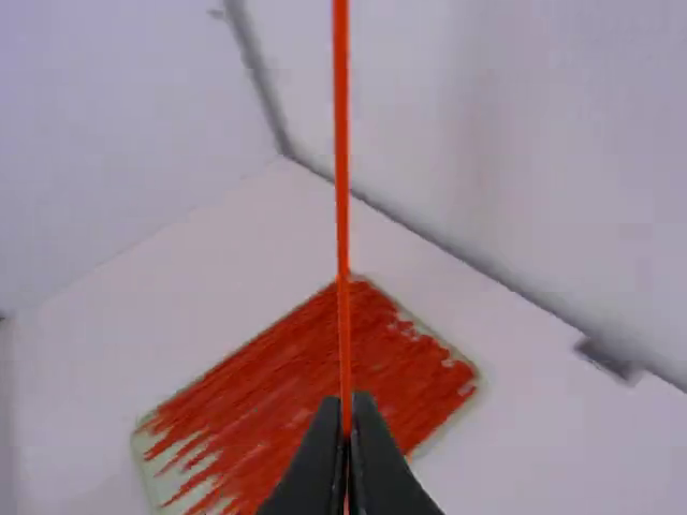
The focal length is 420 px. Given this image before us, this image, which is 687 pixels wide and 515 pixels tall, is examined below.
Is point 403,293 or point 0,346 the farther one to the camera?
point 0,346

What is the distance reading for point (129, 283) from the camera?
74.6cm

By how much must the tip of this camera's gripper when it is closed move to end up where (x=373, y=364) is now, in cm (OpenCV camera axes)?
(3.4, 9.1, 42.7)

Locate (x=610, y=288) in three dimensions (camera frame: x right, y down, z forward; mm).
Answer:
(287, 28, 452)

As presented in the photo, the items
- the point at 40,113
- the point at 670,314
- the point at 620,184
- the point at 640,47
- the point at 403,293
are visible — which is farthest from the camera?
the point at 40,113

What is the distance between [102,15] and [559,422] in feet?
2.741

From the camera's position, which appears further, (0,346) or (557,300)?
(0,346)

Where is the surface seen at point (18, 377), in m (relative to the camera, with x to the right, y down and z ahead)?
(-0.504, 0.177, 0.644)

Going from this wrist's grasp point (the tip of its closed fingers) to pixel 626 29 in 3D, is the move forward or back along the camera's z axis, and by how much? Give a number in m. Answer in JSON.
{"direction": "forward", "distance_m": 0.213}

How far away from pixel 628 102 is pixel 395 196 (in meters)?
0.399

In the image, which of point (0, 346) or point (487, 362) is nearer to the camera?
point (487, 362)

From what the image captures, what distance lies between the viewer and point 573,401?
44.3cm

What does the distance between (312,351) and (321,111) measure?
1.409 ft

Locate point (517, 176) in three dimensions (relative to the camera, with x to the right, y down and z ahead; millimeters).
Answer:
(194, -96, 470)

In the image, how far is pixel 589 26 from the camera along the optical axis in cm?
32.5

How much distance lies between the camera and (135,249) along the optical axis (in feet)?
2.686

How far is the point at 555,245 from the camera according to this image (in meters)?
0.482

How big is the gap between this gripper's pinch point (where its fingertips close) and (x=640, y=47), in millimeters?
360

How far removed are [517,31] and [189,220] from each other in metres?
0.677

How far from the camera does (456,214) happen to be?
1.968 feet

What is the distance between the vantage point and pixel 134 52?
2.261 feet

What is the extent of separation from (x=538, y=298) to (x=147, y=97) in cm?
71.1

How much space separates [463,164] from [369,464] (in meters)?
0.513

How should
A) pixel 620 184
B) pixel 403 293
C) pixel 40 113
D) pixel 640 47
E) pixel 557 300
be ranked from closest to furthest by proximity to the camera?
pixel 640 47, pixel 620 184, pixel 557 300, pixel 403 293, pixel 40 113

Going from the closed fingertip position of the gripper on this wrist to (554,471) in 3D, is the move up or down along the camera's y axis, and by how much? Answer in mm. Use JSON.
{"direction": "down", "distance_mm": 166}

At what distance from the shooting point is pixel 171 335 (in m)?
0.636

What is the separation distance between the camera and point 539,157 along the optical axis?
1.418 ft
